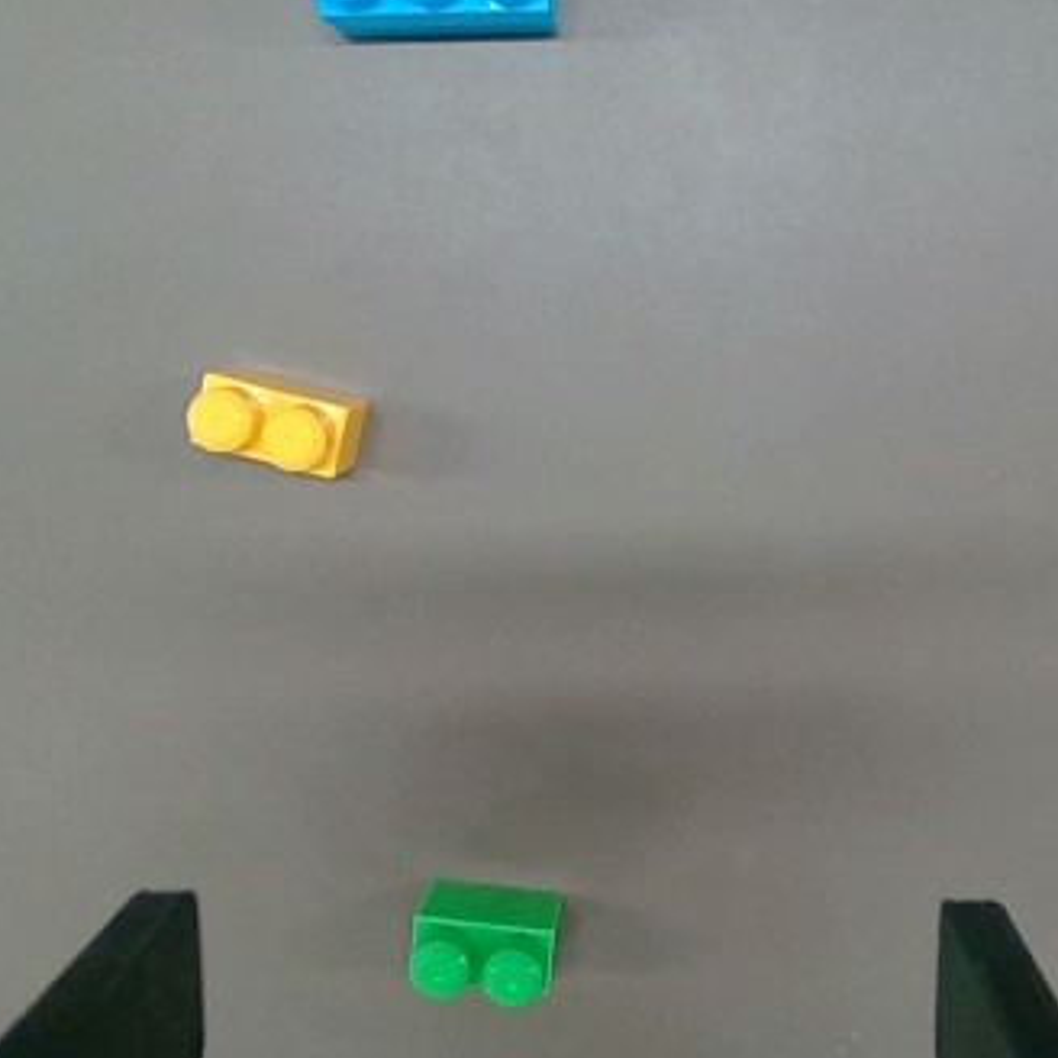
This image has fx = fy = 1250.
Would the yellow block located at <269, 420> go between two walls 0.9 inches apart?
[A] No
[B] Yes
A
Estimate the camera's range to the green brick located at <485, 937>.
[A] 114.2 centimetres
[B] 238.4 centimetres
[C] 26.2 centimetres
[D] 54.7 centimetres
D
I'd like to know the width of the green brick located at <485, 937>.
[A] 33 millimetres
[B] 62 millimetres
B
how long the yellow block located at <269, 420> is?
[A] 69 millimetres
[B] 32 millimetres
A
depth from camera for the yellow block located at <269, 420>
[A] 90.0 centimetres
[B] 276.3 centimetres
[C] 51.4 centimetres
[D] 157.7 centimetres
C
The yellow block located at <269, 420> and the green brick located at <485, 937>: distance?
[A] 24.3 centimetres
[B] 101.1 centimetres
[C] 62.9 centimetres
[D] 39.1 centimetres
A
